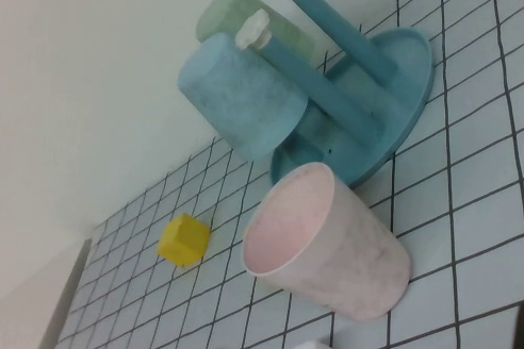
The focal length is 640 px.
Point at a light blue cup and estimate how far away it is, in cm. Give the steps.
Position in the image: (252, 105)
Endpoints: (195, 52), (286, 137)
Span in pixels = sqrt((286 - 195)^2 + (137 - 52)^2) = 125 px
True span: about 9.9 cm
Depth = focal length * true span / span in pixels = 640 * 9.9 / 125 = 50.7 cm
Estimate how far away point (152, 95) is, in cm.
80.0
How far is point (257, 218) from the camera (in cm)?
43.1
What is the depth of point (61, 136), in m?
0.868
